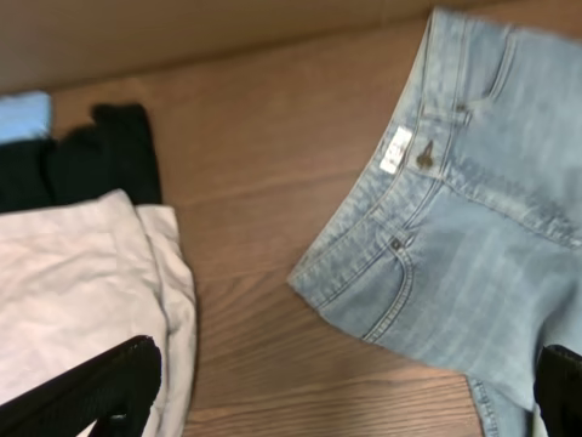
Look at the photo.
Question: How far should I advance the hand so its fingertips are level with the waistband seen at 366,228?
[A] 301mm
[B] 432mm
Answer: A

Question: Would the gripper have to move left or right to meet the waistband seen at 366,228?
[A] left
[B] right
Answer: B

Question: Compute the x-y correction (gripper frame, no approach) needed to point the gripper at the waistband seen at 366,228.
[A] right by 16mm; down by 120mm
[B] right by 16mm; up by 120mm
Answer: A

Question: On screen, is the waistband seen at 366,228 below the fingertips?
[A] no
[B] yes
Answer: A

